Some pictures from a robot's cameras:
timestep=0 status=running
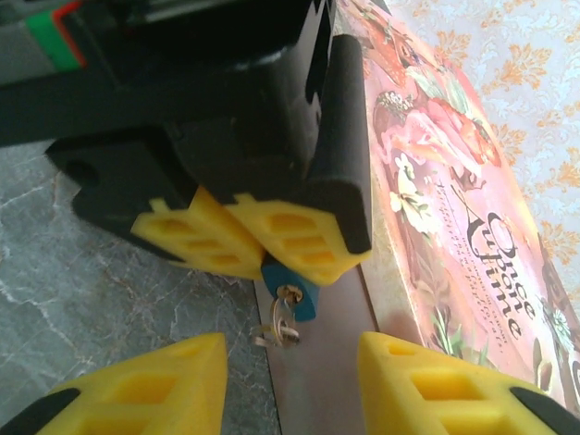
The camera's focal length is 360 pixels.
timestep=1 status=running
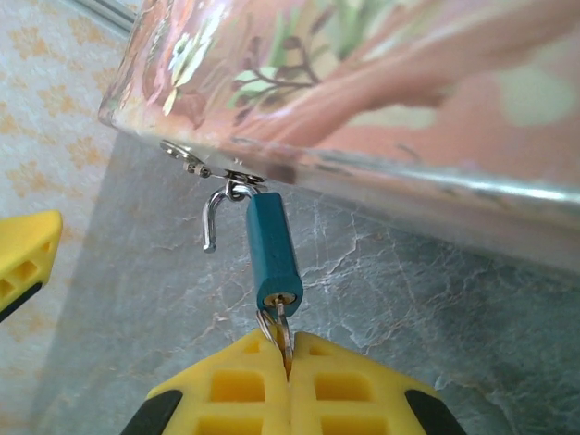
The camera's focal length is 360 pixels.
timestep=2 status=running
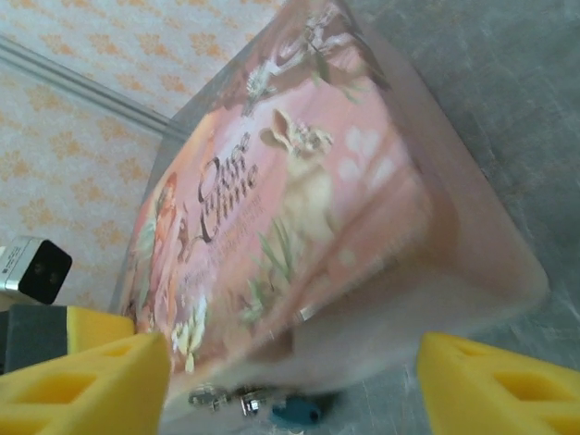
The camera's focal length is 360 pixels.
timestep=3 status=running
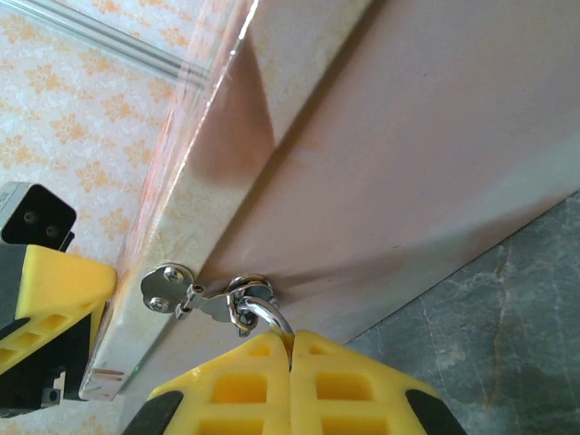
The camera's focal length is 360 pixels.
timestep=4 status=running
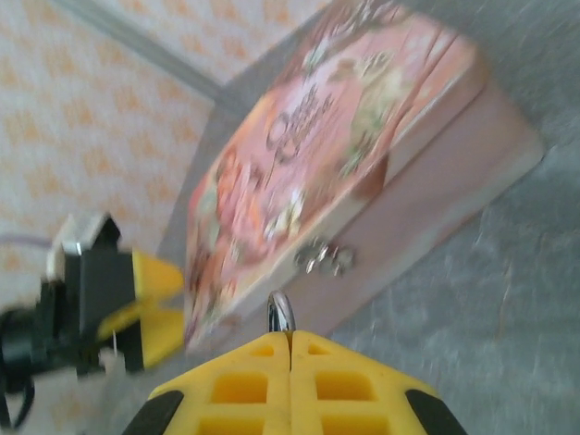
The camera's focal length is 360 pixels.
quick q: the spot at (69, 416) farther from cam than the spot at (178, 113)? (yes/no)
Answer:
no
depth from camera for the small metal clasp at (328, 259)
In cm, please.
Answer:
20.6 cm
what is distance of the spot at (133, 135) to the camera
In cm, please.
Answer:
72.6 cm
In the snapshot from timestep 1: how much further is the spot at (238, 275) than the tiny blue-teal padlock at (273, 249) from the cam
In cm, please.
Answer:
12.2 cm
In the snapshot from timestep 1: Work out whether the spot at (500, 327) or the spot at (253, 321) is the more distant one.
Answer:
the spot at (253, 321)
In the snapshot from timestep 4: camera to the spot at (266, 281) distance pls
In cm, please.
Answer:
20.6 cm
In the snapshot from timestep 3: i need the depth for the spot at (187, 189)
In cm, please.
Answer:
6.9 cm
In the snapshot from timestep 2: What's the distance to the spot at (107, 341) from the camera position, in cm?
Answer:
21.1 cm
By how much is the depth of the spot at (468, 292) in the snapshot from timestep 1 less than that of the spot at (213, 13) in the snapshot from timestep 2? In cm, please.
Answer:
38.4 cm
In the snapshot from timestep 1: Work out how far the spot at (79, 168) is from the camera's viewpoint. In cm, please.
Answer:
61.4 cm
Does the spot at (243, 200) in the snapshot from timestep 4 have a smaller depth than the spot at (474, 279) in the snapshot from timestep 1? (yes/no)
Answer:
no
